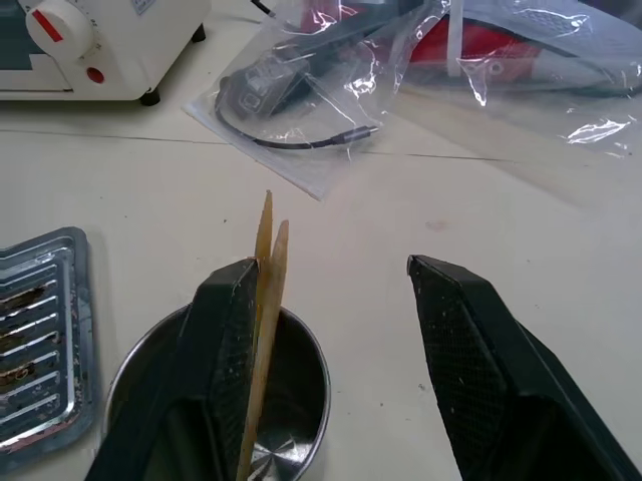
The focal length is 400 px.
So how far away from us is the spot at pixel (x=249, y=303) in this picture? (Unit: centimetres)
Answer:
8.9 cm
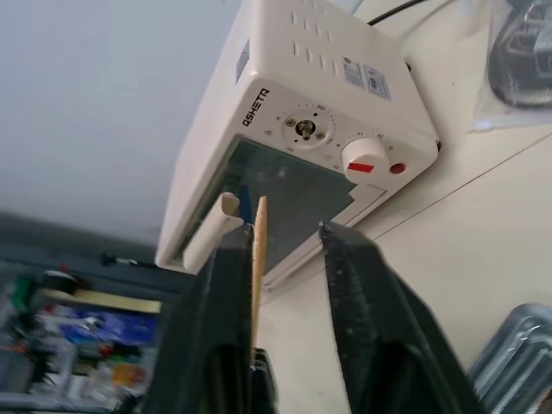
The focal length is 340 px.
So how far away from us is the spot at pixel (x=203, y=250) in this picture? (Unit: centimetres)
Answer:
33.2 cm
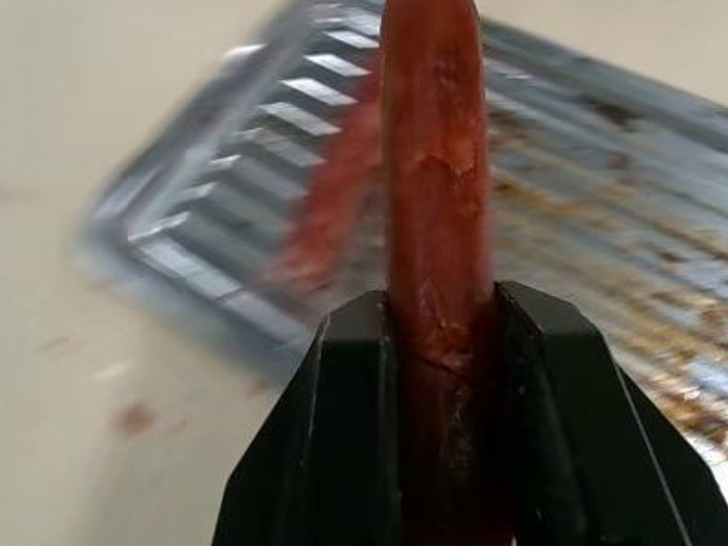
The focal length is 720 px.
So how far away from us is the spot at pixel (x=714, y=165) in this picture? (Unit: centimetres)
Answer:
20.4 cm
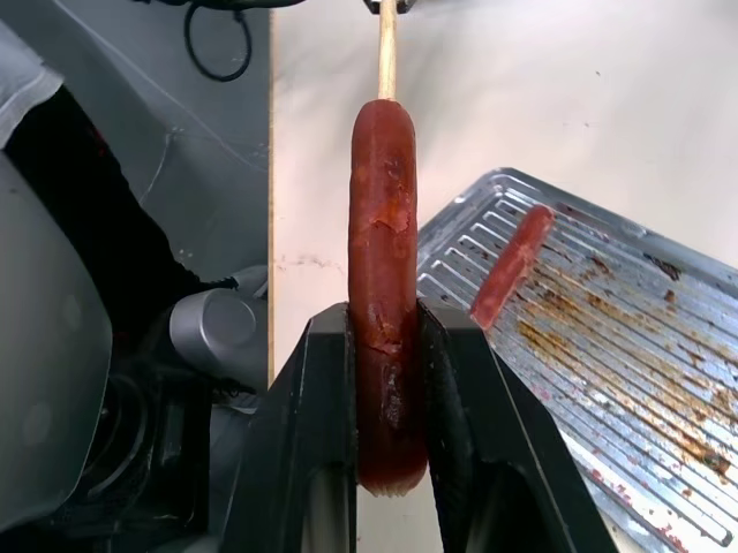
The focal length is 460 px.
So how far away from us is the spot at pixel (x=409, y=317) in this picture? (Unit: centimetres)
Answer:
8.8 cm
